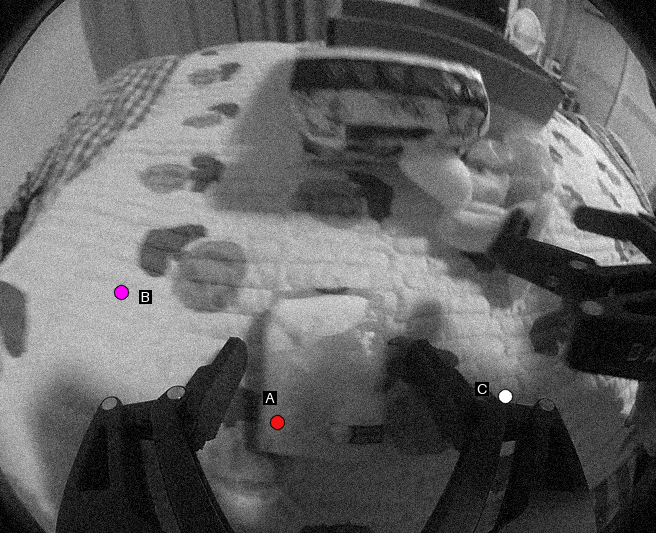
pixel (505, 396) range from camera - 9cm.
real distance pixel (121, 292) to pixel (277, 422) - 10cm.
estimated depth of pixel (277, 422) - 9cm.
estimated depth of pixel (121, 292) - 10cm.
